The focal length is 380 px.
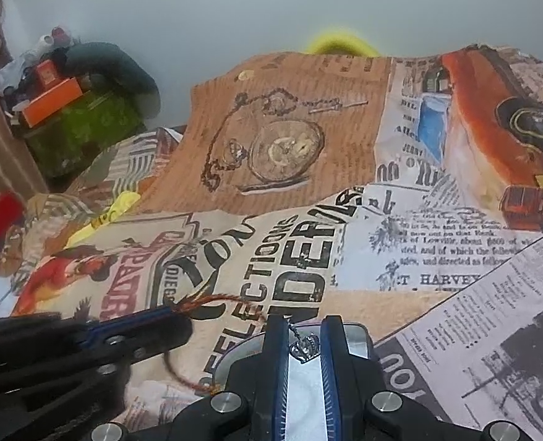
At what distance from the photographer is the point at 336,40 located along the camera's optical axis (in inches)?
52.56

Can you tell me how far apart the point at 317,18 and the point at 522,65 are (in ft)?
3.04

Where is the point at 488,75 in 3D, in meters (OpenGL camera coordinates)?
(0.406, 0.281, -0.602)

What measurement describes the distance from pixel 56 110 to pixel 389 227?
5.107 feet

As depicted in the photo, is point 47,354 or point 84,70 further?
point 84,70

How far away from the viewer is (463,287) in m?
0.26

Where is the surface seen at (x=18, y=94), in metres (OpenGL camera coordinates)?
(-1.227, 0.613, -1.474)

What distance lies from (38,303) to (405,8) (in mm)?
1389

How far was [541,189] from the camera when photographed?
43.8 centimetres

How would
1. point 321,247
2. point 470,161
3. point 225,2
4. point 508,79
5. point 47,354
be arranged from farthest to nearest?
1. point 225,2
2. point 508,79
3. point 470,161
4. point 321,247
5. point 47,354

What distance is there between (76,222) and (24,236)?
0.574 feet

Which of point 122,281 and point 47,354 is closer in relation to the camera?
point 47,354

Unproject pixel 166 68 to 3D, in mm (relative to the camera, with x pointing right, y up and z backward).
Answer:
(-501, 710, -1650)

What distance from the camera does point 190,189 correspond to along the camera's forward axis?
0.63 metres

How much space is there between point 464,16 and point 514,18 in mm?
197

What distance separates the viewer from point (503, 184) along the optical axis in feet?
1.53

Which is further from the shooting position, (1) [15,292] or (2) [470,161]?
(1) [15,292]

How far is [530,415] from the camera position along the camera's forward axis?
6.33 inches

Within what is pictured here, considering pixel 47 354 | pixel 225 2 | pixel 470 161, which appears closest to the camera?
pixel 47 354

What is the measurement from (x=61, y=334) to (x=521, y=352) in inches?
10.74

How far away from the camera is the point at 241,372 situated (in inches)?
3.59

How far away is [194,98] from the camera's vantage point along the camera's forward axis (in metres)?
0.78

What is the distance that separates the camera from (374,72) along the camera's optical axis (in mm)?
744
